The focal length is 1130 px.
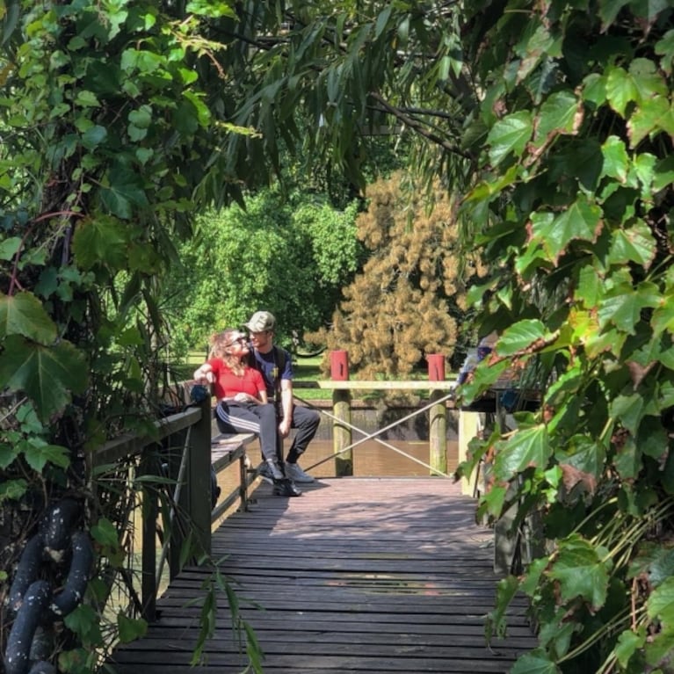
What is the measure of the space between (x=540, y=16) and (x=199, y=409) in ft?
11.8

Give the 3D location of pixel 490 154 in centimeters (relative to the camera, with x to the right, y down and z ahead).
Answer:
(26, -31, 191)

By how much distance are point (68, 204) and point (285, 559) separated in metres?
3.83

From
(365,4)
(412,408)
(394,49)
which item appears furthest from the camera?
(412,408)

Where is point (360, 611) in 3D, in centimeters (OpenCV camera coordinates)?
(10, 113, 466)

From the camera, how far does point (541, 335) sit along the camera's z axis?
192cm

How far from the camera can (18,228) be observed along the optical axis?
2.17 meters

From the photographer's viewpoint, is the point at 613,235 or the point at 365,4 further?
the point at 365,4

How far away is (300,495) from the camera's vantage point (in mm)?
8172

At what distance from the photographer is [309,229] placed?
77.4 feet

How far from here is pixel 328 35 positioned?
14.5 feet

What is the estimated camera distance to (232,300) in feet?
72.8

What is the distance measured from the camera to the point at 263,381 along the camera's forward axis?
26.0 feet

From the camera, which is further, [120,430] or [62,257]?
[120,430]

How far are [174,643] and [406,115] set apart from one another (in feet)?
7.27

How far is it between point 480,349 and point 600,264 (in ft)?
8.97

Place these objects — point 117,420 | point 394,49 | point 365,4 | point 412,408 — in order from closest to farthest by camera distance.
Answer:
point 117,420, point 394,49, point 365,4, point 412,408

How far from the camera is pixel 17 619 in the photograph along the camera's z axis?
1810 mm

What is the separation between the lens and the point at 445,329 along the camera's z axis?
21.2 m

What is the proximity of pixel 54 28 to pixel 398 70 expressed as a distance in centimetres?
393

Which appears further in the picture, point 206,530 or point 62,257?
point 206,530

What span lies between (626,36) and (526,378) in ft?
3.40

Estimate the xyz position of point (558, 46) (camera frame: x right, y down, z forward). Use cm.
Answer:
(36, -47, 183)
